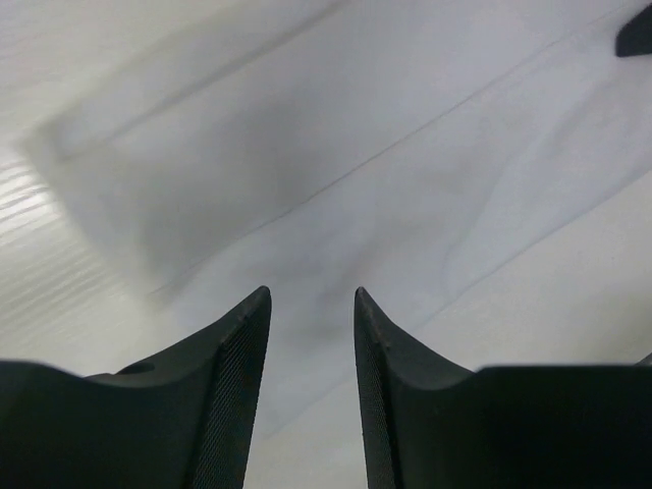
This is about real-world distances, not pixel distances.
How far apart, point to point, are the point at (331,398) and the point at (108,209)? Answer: around 16.2 cm
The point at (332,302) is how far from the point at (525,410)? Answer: around 19.3 cm
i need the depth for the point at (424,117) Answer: around 21.0 cm
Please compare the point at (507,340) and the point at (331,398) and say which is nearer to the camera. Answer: the point at (331,398)
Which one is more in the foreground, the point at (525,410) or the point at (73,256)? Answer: the point at (525,410)
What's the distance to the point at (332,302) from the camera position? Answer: around 22.3 cm
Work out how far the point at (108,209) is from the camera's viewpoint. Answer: around 17.2 cm
